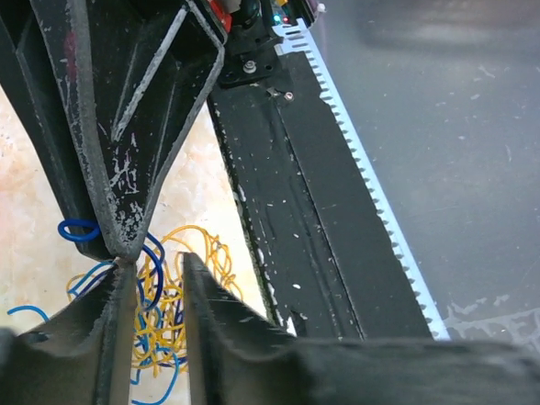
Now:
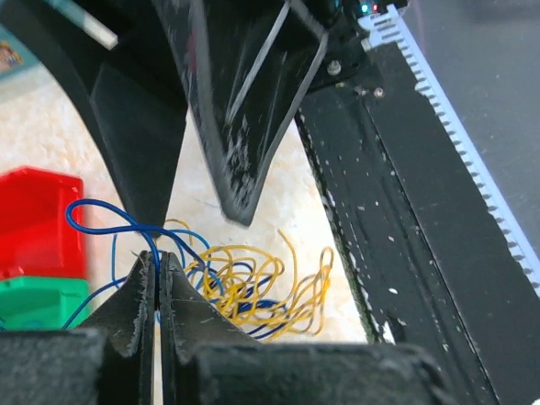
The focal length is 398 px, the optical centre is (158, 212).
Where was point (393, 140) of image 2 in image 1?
[300, 143]
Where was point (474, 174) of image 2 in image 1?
[366, 180]
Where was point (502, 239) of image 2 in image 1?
[387, 239]
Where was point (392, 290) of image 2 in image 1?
[296, 286]
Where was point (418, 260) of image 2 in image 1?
[319, 257]
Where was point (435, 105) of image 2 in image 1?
[336, 114]
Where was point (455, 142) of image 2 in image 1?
[352, 150]
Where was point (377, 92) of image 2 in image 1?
[288, 96]
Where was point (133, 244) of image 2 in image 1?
[30, 232]
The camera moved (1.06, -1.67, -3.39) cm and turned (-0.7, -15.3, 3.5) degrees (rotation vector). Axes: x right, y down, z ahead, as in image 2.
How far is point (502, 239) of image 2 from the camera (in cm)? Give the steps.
Match in image 1: (387, 239)
Lens distortion: small
Without the rotation = (387, 239) rotated by (0.7, 15.3, -3.5) degrees = (560, 219)
Parallax in x = 560 − 502 = 58 px
Pixels from centre = 560 − 158 = 402 px
Depth = (focal length × move right − pixels from centre × move ahead) ÷ parallax = (398 × 1.06 − 402 × (-3.39)) ÷ 58 = (421.88 − (-1362.78)) ÷ 58 = 1784.66 ÷ 58 = 30.8 cm
